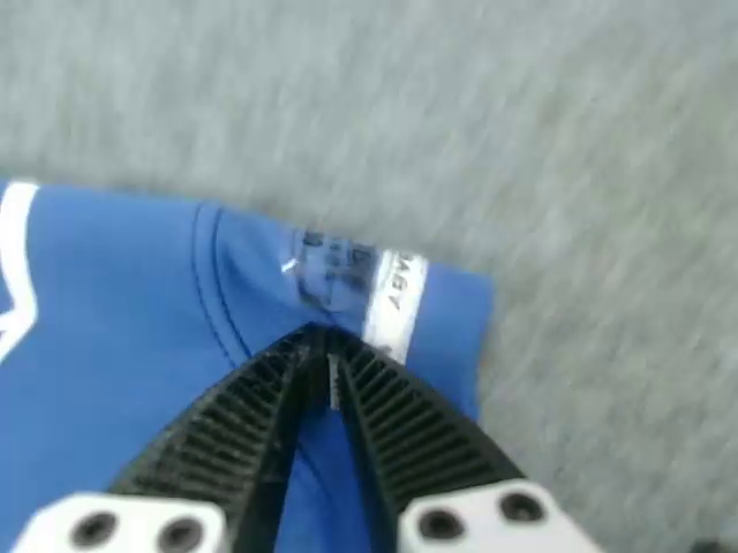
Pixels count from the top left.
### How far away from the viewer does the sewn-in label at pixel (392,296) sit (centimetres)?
11.9 cm

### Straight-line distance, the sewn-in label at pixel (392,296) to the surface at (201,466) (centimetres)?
5.3 cm

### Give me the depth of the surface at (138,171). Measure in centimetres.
11.5 cm

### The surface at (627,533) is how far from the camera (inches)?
5.3 in

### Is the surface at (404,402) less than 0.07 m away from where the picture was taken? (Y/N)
N

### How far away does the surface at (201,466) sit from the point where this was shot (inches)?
3.4 in

